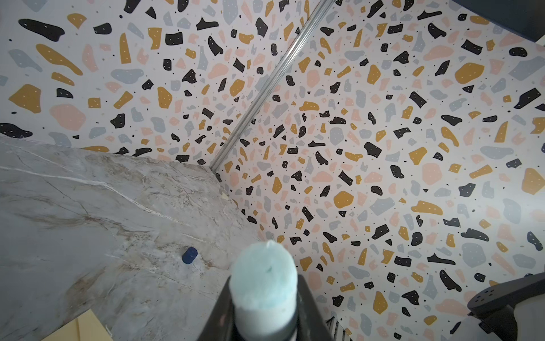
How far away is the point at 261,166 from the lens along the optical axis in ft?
2.622

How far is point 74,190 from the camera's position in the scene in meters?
0.375

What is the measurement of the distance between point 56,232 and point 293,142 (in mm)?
658

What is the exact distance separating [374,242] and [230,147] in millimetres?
649

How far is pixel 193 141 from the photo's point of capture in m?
0.716

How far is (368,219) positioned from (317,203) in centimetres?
17.1

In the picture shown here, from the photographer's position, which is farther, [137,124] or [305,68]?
[305,68]

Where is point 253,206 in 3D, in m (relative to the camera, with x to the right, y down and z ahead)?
(-0.064, 0.107, 0.808)

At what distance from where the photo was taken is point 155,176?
565 mm

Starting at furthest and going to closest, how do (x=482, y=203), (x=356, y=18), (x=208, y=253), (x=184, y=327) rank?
1. (x=356, y=18)
2. (x=482, y=203)
3. (x=208, y=253)
4. (x=184, y=327)

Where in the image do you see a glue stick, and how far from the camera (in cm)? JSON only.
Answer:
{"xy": [265, 274], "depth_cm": 6.3}

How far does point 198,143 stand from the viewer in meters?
0.741

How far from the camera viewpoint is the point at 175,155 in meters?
0.703

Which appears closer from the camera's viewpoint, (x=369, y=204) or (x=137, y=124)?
(x=137, y=124)

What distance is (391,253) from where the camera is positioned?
60.1cm

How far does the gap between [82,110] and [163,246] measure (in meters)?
0.346

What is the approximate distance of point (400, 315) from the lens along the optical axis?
0.582 meters

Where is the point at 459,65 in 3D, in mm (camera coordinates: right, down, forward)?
(563, -315, 562)
